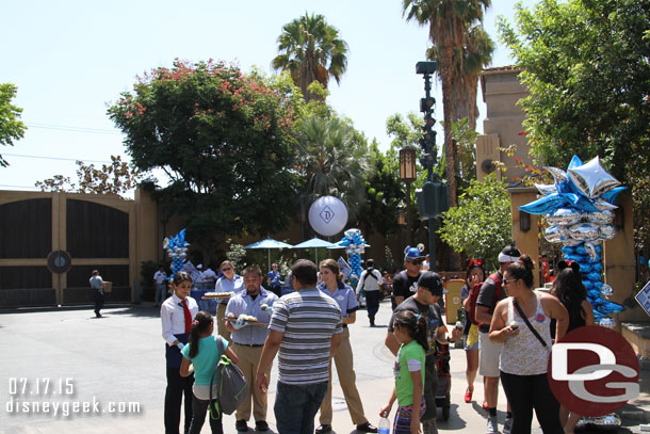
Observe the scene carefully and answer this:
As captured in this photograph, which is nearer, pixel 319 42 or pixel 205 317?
pixel 205 317

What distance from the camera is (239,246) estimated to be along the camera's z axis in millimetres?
28172

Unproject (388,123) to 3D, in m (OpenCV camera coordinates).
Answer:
(4.16, -6.15, 40.78)

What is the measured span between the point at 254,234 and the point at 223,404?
26802 mm

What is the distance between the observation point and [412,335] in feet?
15.9

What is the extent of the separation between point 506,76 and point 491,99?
1.11 meters

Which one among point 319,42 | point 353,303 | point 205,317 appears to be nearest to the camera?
point 205,317

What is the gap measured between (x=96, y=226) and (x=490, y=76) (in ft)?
63.9

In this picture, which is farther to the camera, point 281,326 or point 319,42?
point 319,42

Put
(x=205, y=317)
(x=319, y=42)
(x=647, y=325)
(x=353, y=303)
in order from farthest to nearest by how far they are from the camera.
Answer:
(x=319, y=42) > (x=647, y=325) > (x=353, y=303) > (x=205, y=317)

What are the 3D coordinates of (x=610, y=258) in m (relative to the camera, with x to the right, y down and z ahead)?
(4.71, 0.69, 10.27)

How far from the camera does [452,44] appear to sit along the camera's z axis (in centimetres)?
2719

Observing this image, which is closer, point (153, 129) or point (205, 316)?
point (205, 316)

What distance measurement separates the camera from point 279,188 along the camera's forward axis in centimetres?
3002

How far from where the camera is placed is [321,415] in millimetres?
6508

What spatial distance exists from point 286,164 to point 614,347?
2597 centimetres

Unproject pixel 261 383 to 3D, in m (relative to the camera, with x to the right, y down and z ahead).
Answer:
(-0.49, 1.27, 4.76)

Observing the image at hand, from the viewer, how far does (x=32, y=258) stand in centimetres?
2847

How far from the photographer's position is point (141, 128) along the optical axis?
28047 mm

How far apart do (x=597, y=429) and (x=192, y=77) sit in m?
25.1

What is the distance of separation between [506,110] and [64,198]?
67.0ft

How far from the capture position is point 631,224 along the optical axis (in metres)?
9.95

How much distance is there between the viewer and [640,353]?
9.65 m
